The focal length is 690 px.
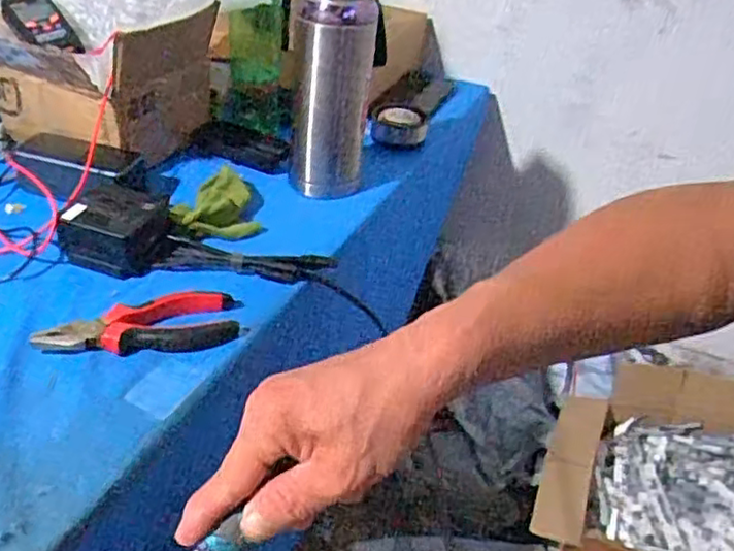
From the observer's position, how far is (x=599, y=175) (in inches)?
40.56

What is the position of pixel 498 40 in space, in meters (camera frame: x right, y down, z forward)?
(0.187, -0.341, 1.040)

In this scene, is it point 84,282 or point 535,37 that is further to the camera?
point 535,37

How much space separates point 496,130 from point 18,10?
623 mm

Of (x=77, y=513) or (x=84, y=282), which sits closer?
(x=77, y=513)

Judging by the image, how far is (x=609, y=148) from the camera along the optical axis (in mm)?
1004

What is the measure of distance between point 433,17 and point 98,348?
72.9 centimetres

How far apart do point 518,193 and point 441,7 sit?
0.289 metres

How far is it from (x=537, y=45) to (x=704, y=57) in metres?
0.229

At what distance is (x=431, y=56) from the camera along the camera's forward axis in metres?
1.037

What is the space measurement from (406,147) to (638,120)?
344 millimetres

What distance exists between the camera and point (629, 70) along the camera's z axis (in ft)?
3.049

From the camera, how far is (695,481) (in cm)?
102.7

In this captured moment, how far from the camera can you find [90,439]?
1.502 ft

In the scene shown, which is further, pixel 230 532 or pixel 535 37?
pixel 535 37

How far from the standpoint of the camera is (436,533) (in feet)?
3.560

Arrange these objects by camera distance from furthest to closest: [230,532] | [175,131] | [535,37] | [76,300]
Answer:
1. [535,37]
2. [175,131]
3. [76,300]
4. [230,532]

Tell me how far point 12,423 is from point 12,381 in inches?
1.66

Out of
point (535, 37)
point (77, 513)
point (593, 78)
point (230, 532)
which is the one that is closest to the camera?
point (230, 532)

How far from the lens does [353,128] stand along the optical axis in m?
0.716

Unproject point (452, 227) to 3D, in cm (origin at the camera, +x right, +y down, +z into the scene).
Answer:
(12.0, -7.0, 103.0)

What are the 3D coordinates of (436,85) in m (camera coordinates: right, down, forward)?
(0.098, -0.279, 1.039)

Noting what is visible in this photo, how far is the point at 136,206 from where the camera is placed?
604mm
